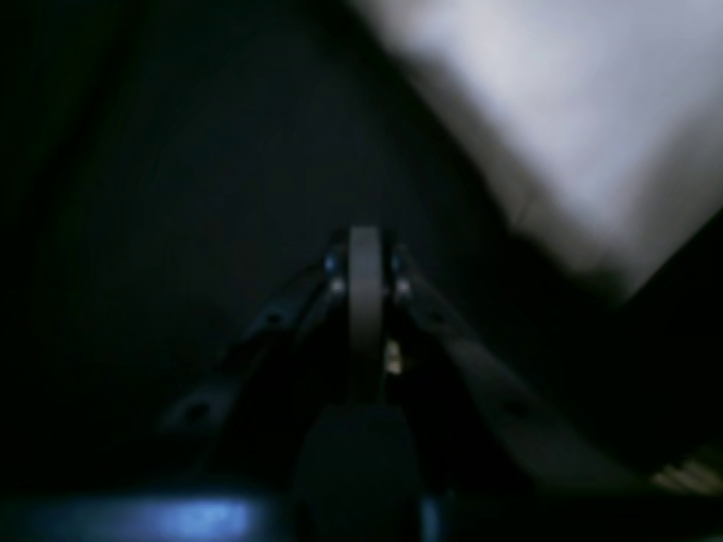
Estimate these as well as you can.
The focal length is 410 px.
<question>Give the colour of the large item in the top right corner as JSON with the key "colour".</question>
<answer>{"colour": "white"}</answer>
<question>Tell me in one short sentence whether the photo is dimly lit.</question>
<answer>Yes, the photo is dimly lit.</answer>
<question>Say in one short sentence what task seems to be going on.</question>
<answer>The gripper seems to be working over a dark surface near a pale, soft-looking item, but the exact task isn't clear.</answer>
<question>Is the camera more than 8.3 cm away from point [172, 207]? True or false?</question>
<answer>true</answer>
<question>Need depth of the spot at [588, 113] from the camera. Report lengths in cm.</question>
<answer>16.9</answer>
